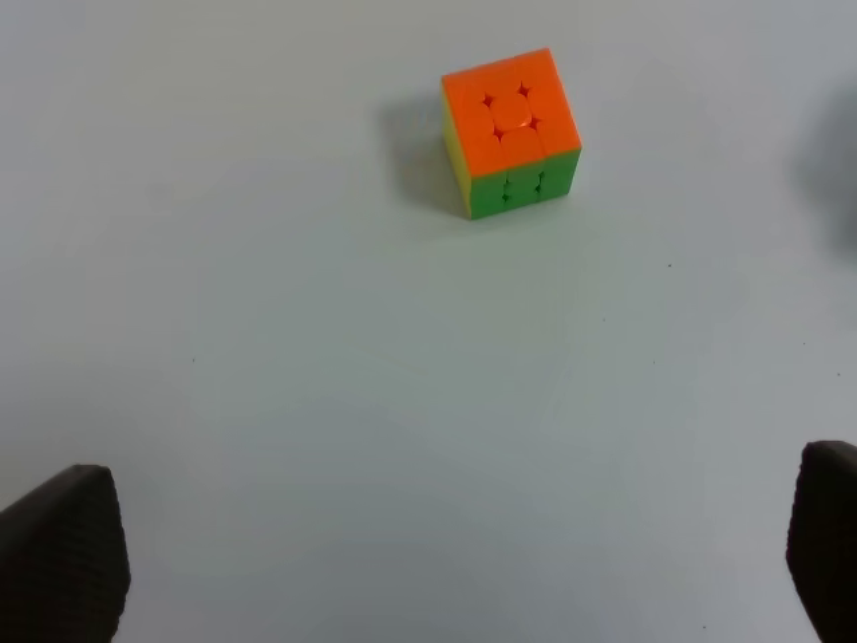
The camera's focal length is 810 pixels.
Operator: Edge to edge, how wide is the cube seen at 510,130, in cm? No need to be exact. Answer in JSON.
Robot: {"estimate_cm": 6}
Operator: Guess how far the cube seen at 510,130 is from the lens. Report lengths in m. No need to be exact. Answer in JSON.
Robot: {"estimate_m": 0.38}
